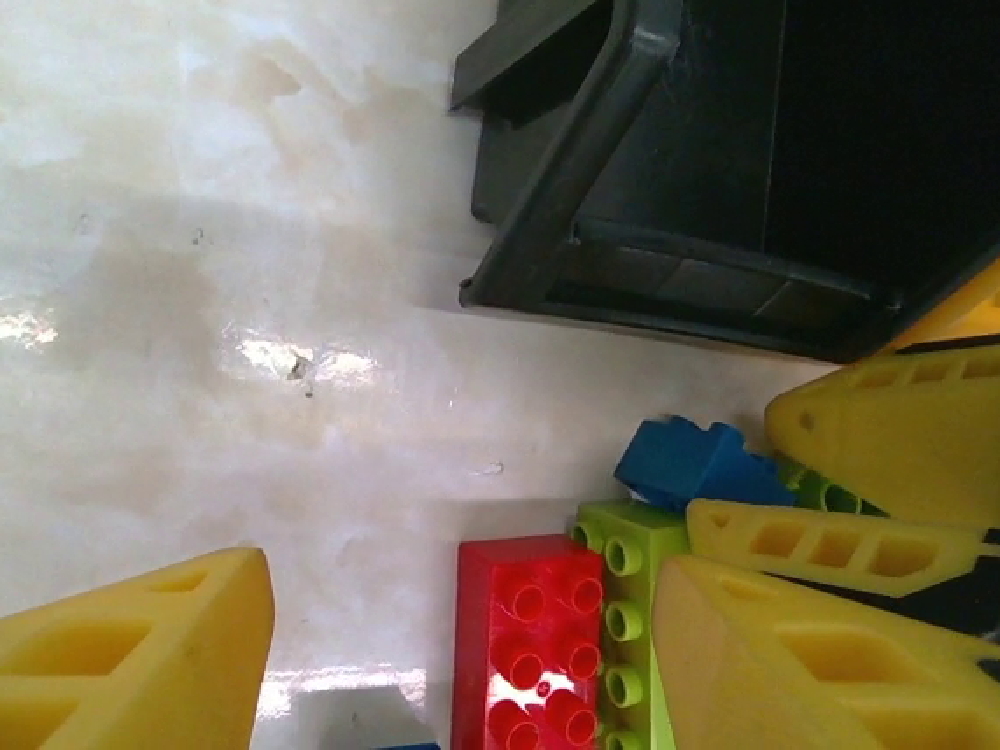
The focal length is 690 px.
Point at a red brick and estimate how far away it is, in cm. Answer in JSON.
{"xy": [522, 645], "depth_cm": 16.5}
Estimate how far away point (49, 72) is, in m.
0.140
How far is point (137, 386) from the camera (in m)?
0.148
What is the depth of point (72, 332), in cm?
14.3
